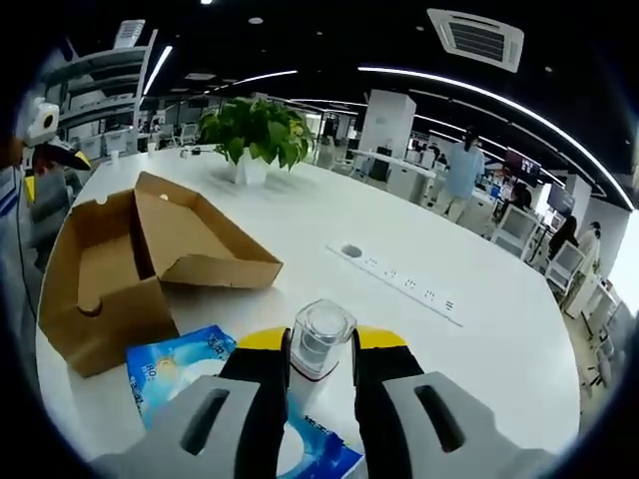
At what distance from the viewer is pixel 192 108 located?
465.9 cm

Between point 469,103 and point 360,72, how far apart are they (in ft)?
8.61

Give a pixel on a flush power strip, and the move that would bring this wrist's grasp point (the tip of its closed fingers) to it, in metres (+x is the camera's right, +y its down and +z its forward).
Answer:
[399, 279], offset (0.129, 0.023, 0.223)

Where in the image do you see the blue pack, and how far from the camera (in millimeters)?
(190,363), 123 millimeters

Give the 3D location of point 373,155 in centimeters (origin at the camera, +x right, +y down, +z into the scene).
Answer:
(87.2, -132.1, 319.9)

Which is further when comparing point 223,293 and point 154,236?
point 223,293

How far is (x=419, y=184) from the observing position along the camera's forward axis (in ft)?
9.29

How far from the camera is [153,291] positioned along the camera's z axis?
133mm

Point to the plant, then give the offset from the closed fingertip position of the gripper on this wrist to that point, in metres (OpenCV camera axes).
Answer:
(255, 136), offset (-0.200, -0.343, 0.411)

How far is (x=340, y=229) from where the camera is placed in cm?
48.5

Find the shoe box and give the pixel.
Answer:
(106,279)

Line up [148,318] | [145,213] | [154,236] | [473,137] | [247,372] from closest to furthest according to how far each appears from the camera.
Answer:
[247,372], [148,318], [154,236], [145,213], [473,137]

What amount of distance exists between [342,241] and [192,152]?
3.685 feet

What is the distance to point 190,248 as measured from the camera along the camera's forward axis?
0.23 m

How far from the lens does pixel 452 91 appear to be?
3.05m

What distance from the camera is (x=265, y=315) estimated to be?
0.24 meters

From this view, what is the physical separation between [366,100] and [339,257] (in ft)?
20.14

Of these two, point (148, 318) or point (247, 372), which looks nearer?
point (247, 372)

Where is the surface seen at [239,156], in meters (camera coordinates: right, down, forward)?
(-0.217, -0.212, 0.503)

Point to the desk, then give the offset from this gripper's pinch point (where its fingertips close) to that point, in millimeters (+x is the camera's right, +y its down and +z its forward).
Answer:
(479, 339), offset (243, 111, 106)

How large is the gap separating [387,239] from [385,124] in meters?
5.27

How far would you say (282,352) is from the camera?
80 millimetres
